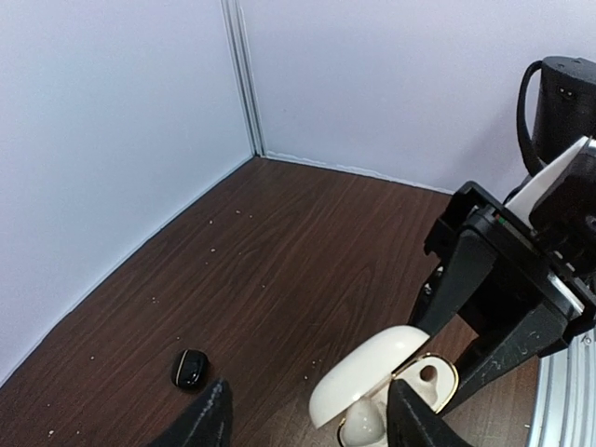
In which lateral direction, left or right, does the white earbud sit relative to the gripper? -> right
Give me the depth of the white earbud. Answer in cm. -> 9.8
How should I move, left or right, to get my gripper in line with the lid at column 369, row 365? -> right
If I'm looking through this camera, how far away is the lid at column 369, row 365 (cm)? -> 10.0
